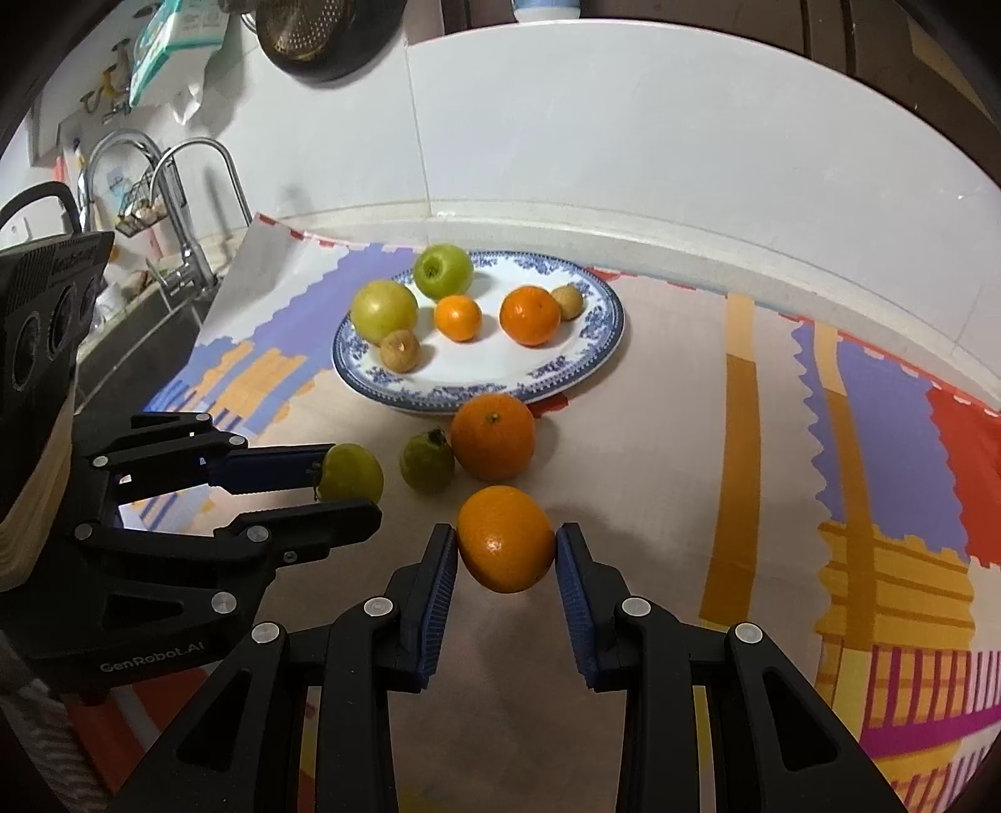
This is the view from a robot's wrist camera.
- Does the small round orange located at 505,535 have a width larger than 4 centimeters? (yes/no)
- no
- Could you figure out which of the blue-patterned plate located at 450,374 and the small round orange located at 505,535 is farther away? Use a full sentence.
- In this photo, of the blue-patterned plate located at 450,374 and the small round orange located at 505,535, the more distant one is the blue-patterned plate.
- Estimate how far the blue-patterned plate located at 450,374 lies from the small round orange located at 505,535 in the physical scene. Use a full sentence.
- A straight line from the small round orange located at 505,535 to the blue-patterned plate located at 450,374 would be 15.8 centimeters long.
